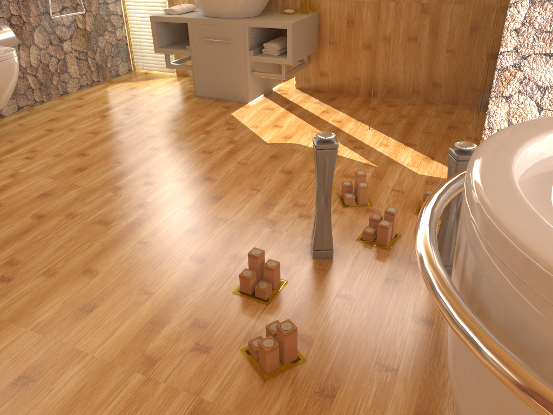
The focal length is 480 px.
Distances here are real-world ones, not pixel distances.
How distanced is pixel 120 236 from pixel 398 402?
4.13 feet

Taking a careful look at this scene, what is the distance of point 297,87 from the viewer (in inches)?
151

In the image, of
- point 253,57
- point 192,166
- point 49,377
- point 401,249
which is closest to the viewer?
point 49,377

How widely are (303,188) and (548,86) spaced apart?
3.70 feet

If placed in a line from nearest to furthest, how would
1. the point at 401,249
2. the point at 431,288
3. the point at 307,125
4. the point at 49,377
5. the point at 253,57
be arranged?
the point at 431,288
the point at 49,377
the point at 401,249
the point at 307,125
the point at 253,57

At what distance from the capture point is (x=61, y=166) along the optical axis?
2.58 m

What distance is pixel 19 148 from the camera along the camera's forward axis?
2.82 meters

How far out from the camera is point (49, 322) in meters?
1.53

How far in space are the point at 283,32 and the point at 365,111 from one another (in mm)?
957

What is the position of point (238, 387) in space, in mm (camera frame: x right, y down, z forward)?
(-103, 485, 1294)

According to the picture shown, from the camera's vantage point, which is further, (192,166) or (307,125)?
(307,125)

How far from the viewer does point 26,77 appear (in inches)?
134

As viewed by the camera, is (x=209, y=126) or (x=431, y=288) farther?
(x=209, y=126)

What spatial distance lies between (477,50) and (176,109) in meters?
2.03

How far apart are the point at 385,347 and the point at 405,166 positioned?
130cm

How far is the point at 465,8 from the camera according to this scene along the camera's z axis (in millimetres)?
2818

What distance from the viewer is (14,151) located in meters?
2.79

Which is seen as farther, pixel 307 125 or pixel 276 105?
pixel 276 105

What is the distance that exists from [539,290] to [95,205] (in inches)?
77.7

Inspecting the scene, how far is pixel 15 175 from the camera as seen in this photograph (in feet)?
8.19

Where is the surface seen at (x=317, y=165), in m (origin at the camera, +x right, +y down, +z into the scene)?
(0.14, -0.14, 1.62)

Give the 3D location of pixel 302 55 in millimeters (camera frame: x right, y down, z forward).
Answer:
(184, -1067, 3363)

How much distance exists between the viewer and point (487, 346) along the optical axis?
0.64 m
